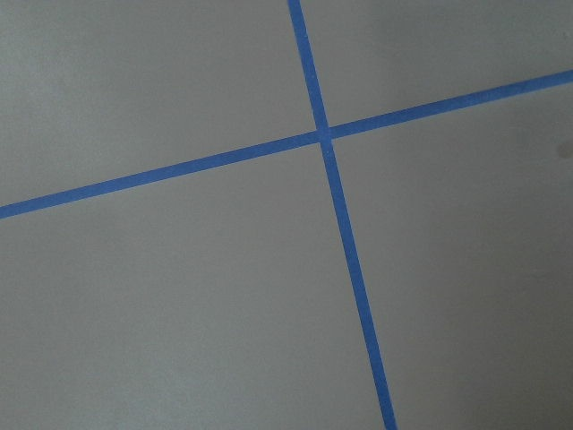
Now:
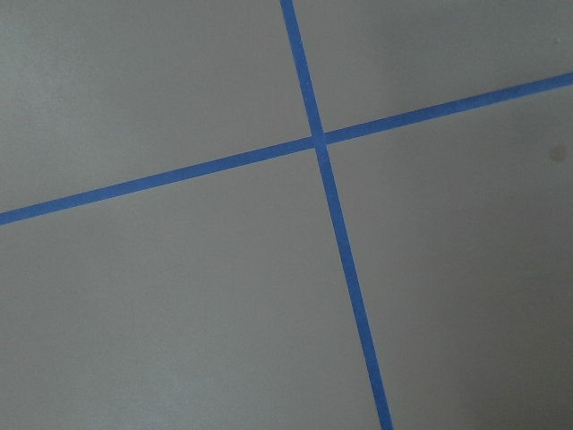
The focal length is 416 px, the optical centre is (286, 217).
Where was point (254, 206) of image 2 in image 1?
[258, 201]
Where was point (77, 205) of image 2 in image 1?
[78, 199]
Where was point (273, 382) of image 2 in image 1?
[276, 379]
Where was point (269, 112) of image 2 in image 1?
[273, 106]
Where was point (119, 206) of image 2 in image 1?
[121, 200]
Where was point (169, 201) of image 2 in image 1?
[172, 195]
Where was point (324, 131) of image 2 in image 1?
[329, 125]
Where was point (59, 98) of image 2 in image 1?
[60, 90]
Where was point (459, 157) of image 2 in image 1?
[466, 152]
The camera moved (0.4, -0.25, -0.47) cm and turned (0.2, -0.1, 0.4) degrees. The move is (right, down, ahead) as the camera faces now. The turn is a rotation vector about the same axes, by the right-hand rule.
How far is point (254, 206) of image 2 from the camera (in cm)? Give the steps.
Same point in image 1: (258, 201)
Lens distortion: small
Without the rotation = (258, 201) rotated by (-0.2, 0.1, -0.4) degrees = (259, 203)
Parallax in x = 259 - 254 = 5 px, too small to triangulate
Depth by eye ~ 35.3 cm
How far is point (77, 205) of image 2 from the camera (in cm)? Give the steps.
Same point in image 1: (78, 199)
Lens distortion: small
Without the rotation = (78, 199) rotated by (-0.2, 0.1, -0.4) degrees = (79, 202)
Parallax in y = 202 - 205 = -3 px, too small to triangulate
Depth by eye ~ 36.0 cm
